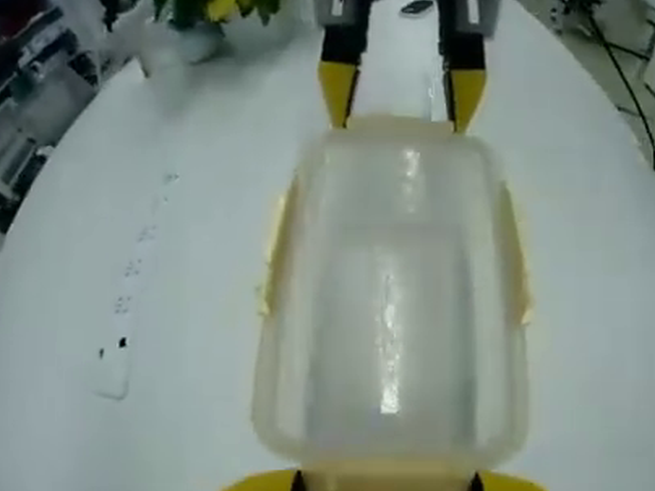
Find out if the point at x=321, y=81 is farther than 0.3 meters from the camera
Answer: No.
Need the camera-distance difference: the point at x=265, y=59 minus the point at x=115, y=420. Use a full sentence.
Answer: Along the optical axis, the point at x=265, y=59 lies beyond the point at x=115, y=420 by 0.301 meters.
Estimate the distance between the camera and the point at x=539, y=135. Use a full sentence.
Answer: From the lens, the point at x=539, y=135 is about 0.324 meters away.
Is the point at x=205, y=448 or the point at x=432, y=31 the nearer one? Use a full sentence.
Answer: In the depth comparison of the point at x=205, y=448 and the point at x=432, y=31, the closer one is the point at x=205, y=448.
